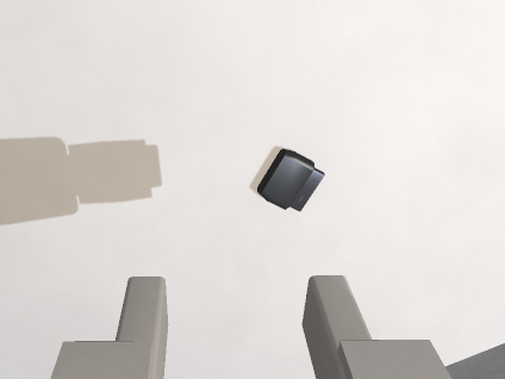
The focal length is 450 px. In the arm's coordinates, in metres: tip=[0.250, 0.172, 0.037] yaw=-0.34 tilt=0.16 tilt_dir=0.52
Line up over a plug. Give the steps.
Plug: pixel (290, 180)
Where the gripper would land: (200, 177)
Gap right in the image ~ 0.046 m
Gap up in the image ~ 0.000 m
Image right, in the arm's axes = (cos(yaw), sin(yaw)) = (cos(-0.34), sin(-0.34)) = (0.943, -0.333)
Image up, in the arm's axes = (-sin(yaw), cos(yaw)) = (0.333, 0.943)
Move = gap right * image right + gap up * image up = 0.046 * (0.943, -0.333) + 0.000 * (0.333, 0.943) = (0.043, -0.015) m
Goal = tip + move = (0.250, 0.172) + (0.043, -0.015) = (0.293, 0.157) m
Distance to move = sqrt(0.043**2 + (-0.015)**2) = 0.046 m
Already lined up (within 0.02 m)? 0.046 >= 0.02, so no
